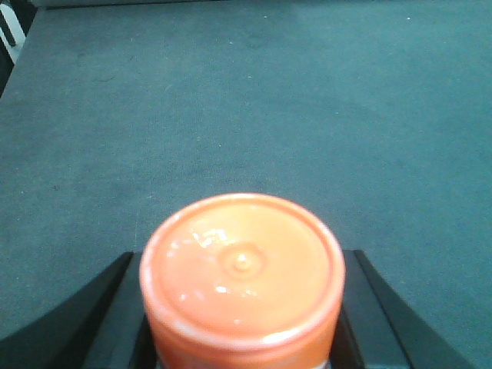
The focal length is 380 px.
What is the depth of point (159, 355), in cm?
8.7
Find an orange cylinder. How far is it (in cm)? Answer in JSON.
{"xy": [243, 269], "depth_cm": 8.7}
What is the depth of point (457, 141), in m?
0.599
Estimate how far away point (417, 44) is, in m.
0.776
